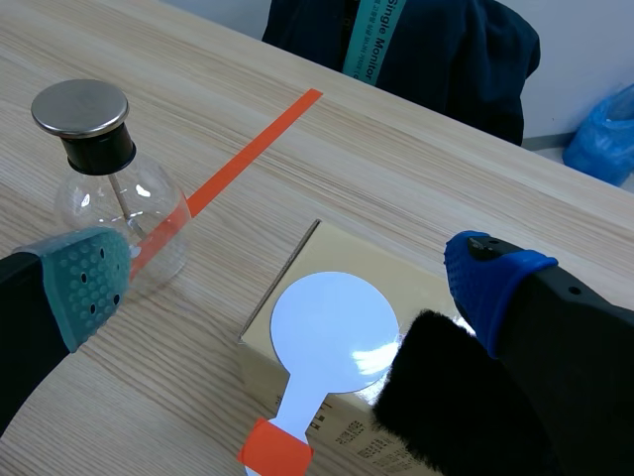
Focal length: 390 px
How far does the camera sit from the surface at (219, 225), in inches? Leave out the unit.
14.6
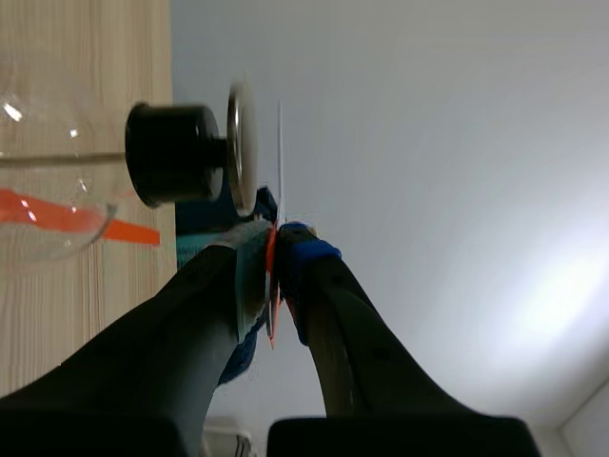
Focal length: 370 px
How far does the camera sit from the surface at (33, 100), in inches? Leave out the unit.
9.7
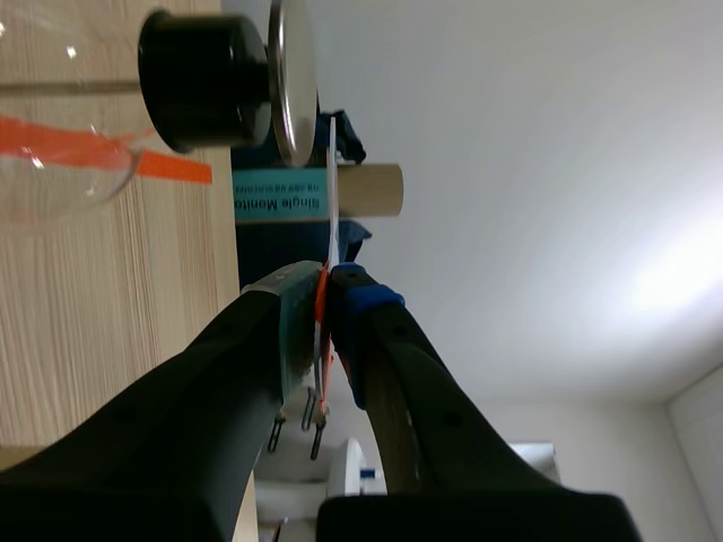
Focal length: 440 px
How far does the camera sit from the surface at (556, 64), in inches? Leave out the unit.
36.5
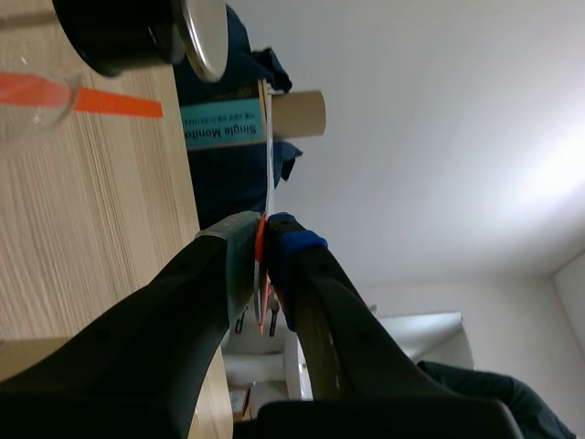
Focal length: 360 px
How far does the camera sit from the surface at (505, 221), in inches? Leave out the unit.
68.7
